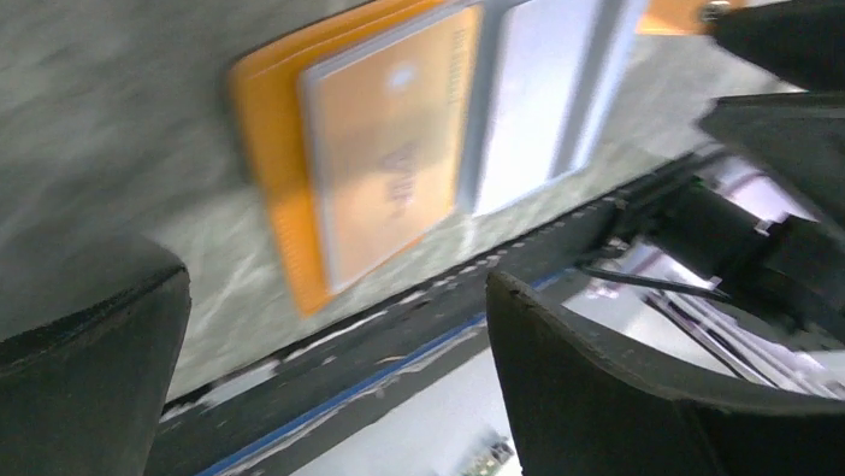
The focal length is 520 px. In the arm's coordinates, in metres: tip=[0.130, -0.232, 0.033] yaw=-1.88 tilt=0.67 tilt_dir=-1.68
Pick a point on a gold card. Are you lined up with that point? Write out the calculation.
Gold card: pixel (386, 93)
Going straight down, the gripper lands at: (300, 242)
Offset right in the picture ≈ 0.028 m
Offset up in the picture ≈ 0.045 m
Picture right, in the arm's axes = (cos(yaw), sin(yaw)) = (cos(-1.88), sin(-1.88)) = (-0.304, -0.953)
Picture up, in the arm's axes = (-sin(yaw), cos(yaw)) = (0.953, -0.304)
Move = offset right * picture right + offset up * picture up = 0.028 * (-0.304, -0.953) + 0.045 * (0.953, -0.304) = (0.034, -0.040) m
Target = tip + move = (0.130, -0.232) + (0.034, -0.040) = (0.164, -0.272) m
Distance to move = sqrt(0.034^2 + (-0.040)^2) = 0.052 m
Lined up (within 0.02 m)? 0.052 >= 0.02, so no
